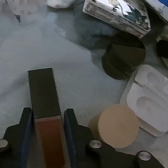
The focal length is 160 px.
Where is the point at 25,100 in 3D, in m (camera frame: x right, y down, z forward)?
(-0.050, 0.014, 0.134)

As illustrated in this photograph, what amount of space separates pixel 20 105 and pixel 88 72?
0.072m

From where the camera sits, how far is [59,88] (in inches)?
5.79

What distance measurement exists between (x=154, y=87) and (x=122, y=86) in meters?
0.037

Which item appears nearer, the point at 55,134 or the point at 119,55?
the point at 55,134

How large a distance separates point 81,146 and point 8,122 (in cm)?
7.2

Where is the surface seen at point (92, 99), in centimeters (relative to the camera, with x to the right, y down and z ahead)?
(0.8, 1.4, 14.9)

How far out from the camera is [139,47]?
0.153 meters

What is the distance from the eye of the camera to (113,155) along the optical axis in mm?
75

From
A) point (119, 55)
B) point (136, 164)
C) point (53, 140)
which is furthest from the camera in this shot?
point (119, 55)

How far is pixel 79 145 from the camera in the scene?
8.3cm

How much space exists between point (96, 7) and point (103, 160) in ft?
0.404

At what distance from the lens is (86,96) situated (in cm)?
15.0

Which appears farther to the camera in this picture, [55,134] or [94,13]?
[94,13]

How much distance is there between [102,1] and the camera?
0.439 feet

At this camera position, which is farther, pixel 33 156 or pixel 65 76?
pixel 65 76

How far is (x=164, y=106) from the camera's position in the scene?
0.158 metres

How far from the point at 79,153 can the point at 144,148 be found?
8.8cm

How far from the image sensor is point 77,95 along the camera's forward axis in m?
0.148

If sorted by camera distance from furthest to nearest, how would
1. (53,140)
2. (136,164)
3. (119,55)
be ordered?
(119,55) > (53,140) > (136,164)

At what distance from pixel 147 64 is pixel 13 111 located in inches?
5.92

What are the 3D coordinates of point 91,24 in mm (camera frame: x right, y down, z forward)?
(9, -59, 157)

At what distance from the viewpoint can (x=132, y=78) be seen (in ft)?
0.532
